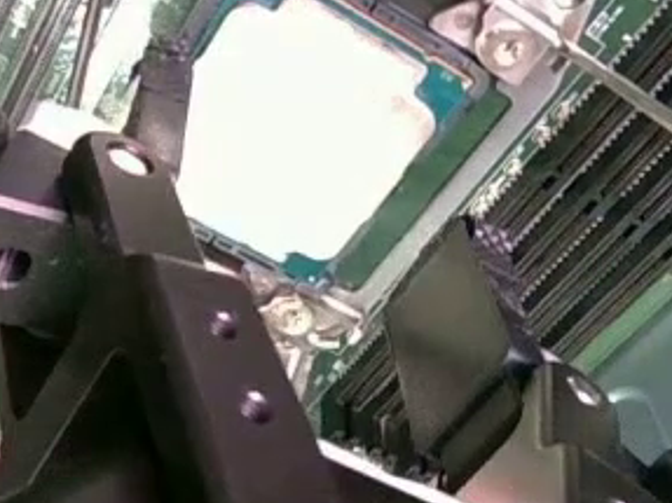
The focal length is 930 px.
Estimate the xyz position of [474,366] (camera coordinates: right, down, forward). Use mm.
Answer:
(19, 16, 130)

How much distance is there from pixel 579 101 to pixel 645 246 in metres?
0.036

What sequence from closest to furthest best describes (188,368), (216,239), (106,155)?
(188,368), (106,155), (216,239)

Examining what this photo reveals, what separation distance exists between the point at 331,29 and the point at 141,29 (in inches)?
1.33

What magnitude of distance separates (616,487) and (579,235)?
0.095 meters

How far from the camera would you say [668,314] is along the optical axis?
7.97 inches

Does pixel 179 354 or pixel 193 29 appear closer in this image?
pixel 179 354

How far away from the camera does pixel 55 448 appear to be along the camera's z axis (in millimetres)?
92

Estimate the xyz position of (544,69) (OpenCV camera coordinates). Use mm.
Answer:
(37, -32, 170)

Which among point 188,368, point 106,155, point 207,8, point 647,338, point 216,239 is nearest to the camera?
point 188,368

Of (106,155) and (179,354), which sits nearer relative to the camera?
(179,354)

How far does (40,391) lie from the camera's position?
10.2 cm

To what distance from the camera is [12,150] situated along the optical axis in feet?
0.346

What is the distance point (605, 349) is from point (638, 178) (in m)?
0.042

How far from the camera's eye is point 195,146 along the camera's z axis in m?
0.169

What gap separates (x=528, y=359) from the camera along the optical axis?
12.5 cm

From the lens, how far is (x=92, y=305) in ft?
0.309

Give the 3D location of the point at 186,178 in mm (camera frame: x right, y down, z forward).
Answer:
(-28, -14, 173)

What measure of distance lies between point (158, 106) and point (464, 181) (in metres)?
0.076

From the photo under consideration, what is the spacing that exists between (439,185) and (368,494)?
10.5 centimetres

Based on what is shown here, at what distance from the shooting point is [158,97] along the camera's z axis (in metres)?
0.127

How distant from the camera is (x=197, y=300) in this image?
3.39 inches

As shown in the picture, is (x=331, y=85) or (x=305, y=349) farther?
(x=305, y=349)
